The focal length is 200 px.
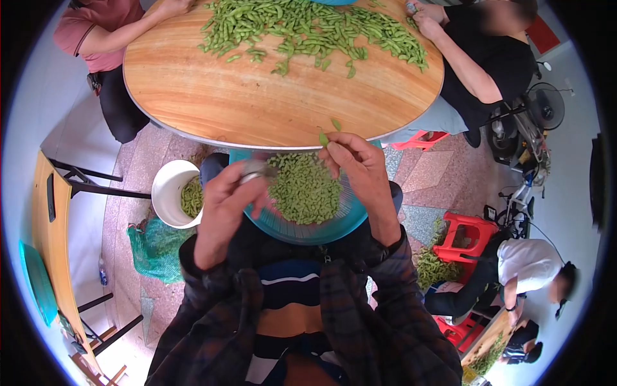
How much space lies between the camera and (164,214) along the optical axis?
2.354 feet

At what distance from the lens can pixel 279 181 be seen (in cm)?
61.8

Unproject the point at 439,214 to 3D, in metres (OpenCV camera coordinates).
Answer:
(1.030, 0.227, 1.246)

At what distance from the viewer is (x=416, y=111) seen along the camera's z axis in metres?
0.414

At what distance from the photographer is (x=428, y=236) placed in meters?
1.209

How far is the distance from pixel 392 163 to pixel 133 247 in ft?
5.599

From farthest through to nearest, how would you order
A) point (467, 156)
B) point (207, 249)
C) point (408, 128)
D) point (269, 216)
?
1. point (467, 156)
2. point (408, 128)
3. point (269, 216)
4. point (207, 249)

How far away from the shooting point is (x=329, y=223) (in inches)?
23.11

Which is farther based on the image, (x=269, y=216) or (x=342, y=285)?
(x=269, y=216)

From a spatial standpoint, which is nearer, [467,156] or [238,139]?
[238,139]

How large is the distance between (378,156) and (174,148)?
120.7 cm

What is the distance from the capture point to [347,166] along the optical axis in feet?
0.896

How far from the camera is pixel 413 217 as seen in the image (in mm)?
1202

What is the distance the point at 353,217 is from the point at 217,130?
0.437 metres

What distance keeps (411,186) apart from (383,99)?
3.330 feet

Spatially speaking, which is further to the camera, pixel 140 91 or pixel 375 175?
pixel 140 91

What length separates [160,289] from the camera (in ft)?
3.035

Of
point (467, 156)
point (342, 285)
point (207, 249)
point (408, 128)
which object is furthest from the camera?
point (467, 156)

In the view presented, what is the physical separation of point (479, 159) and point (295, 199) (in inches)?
77.25

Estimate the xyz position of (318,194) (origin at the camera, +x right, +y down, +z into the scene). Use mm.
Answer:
(38, 29, 592)

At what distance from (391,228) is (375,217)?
0.036 meters

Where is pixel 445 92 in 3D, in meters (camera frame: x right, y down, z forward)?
(0.589, -0.387, 0.607)

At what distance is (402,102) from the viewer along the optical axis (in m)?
0.410
